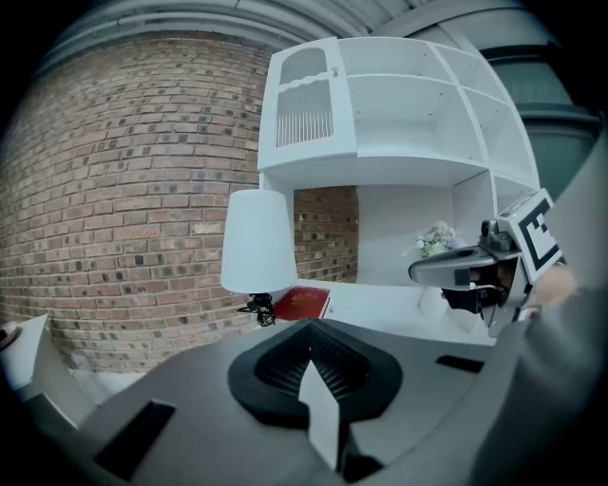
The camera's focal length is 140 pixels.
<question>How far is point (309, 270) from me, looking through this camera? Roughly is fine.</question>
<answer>About 86cm</answer>
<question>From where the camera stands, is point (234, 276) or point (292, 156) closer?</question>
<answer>Point (234, 276)</answer>
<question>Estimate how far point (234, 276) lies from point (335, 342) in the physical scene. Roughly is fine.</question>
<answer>About 20cm</answer>
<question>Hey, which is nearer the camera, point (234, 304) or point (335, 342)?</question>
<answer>Point (335, 342)</answer>
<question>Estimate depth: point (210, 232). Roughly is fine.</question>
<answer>About 55cm</answer>
